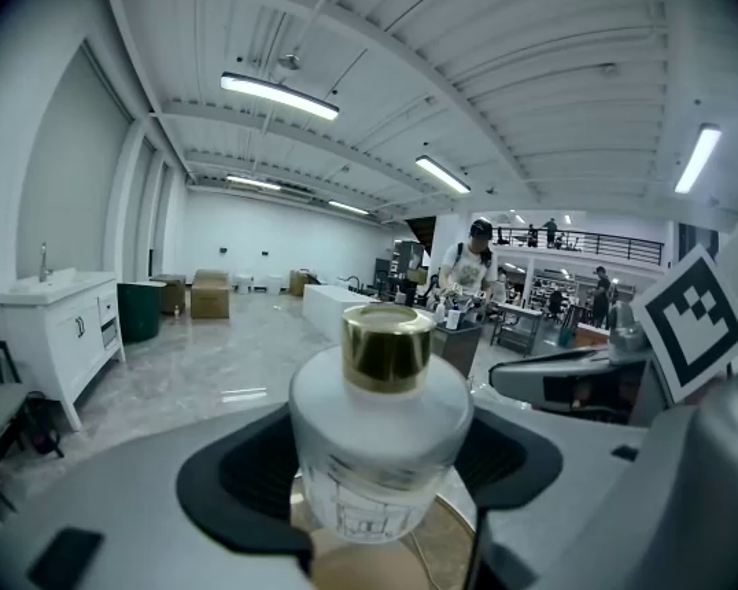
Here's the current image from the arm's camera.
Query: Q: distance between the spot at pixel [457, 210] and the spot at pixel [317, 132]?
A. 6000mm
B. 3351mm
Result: B
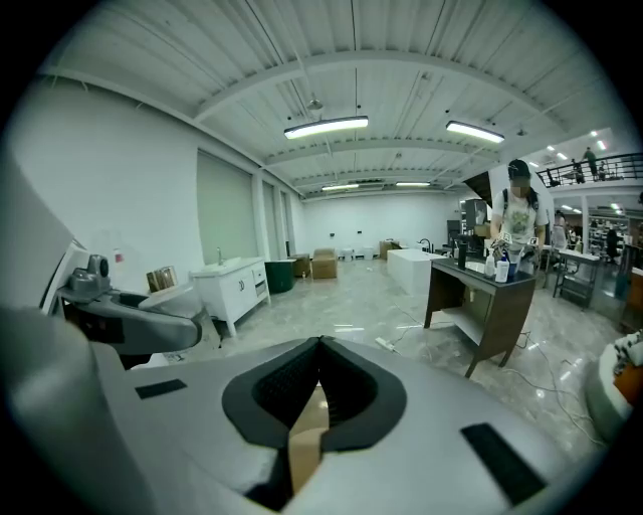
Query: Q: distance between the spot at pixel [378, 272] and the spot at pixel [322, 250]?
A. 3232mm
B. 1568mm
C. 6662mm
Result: B
